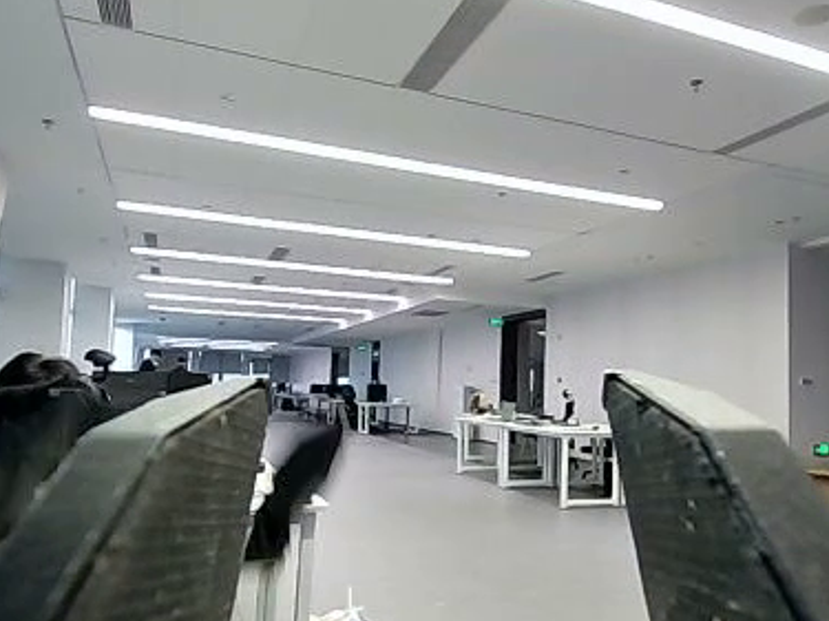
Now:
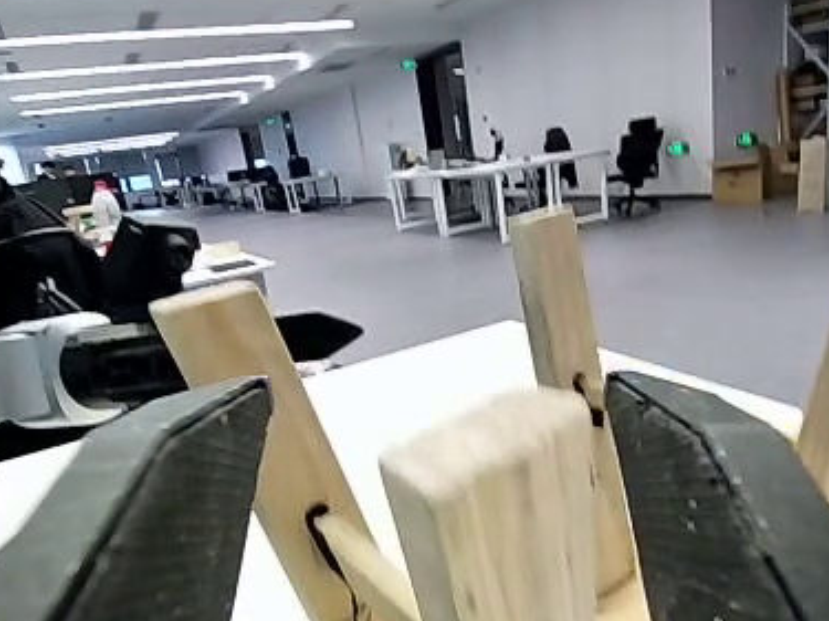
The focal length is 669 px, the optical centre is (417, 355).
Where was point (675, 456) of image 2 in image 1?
on the gripper
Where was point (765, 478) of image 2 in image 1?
on the gripper
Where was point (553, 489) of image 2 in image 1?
out of view
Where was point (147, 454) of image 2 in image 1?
on the gripper
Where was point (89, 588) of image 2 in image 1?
on the gripper
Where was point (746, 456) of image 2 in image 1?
on the gripper
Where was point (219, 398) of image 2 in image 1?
on the gripper
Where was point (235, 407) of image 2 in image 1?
on the gripper
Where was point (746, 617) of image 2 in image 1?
on the gripper
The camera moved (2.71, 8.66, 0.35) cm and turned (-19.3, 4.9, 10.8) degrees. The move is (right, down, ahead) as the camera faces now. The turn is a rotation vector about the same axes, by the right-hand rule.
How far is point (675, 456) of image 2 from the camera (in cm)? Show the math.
Same point in image 1: it moves with the camera, so can't triangulate
Depth ~ 7.5 cm
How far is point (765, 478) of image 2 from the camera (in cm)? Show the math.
Same point in image 1: it moves with the camera, so can't triangulate
Depth ~ 6.6 cm
